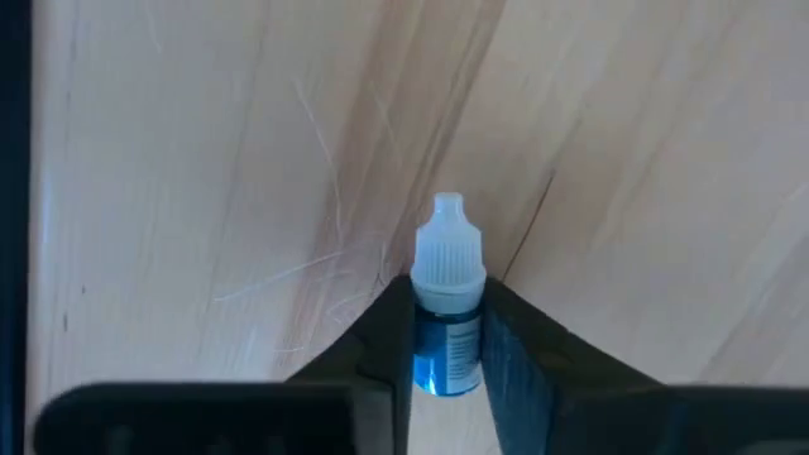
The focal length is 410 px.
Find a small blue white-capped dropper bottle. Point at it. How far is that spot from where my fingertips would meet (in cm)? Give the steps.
Where the fingertips would meet: at (442, 297), depth ≈ 10.9 cm
Small blue white-capped dropper bottle: at (448, 272), depth ≈ 8.7 cm
Forward = object depth - fingertip depth = 8.7 - 10.9 = -2.2 cm
Right of the fingertips ≈ -0.1 cm
Down from the fingertips ≈ -0.9 cm
Straight-line distance = √(forward² + right² + down²) = √((-2.2)² + (-0.1)² + (-0.9)²) = 2.4 cm
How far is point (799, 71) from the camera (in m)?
0.09
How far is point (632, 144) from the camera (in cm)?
9.3
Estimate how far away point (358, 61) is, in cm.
8.8
